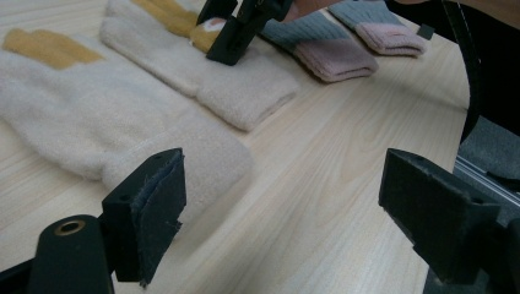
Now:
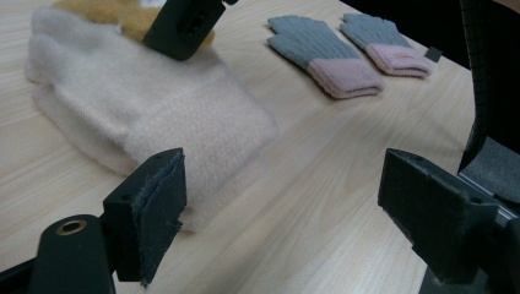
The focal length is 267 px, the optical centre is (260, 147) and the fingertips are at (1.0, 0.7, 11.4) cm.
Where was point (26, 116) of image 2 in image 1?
out of view
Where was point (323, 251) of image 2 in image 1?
[319, 249]
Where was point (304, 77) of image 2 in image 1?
[291, 61]
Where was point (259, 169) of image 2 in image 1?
[245, 163]
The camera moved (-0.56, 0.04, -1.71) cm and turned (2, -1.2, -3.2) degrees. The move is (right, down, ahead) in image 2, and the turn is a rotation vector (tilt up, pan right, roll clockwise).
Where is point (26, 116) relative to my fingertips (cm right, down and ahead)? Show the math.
In image 1: out of view, so can't triangulate
Depth ~ 18.1 cm
Right of the camera = (x - centre x) * depth / focal length = (26 - 260) * 18.1 / 267 = -15.9 cm
Down from the camera = (y - centre y) * depth / focal length = (116 - 147) * 18.1 / 267 = -2.1 cm
Offset = (right, down, depth) - fingertips = (-15.9, -2.1, 18.1) - (1.0, 0.7, 11.4) = (-16.9, -2.8, 6.7) cm
Between the fingers? no
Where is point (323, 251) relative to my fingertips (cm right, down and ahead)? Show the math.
In image 1: (319, 249)
Lens distortion: small
With the camera's turn undone = (319, 249) rotated by (-2, 1.2, 3.2) degrees = (320, 264)
Parallax in y = 264 - 251 = 13 px
Pixels from centre = 264 - 147 = 117 px
Depth = (focal length * move down - pixels from centre * move ahead) / parallax = (267 * 0.04 - 117 * (-1.71)) / 13 = (10.68 - (-200.07)) / 13 = 210.75 / 13 = 16.2 cm
Right of the camera = (x - centre x) * depth / focal length = (323 - 260) * 16.2 / 267 = 3.8 cm
Down from the camera = (y - centre y) * depth / focal length = (251 - 147) * 16.2 / 267 = 6.3 cm
Offset = (right, down, depth) - fingertips = (3.8, 6.3, 16.2) - (1.0, 0.7, 11.4) = (2.8, 5.6, 4.8) cm
Between the fingers? no
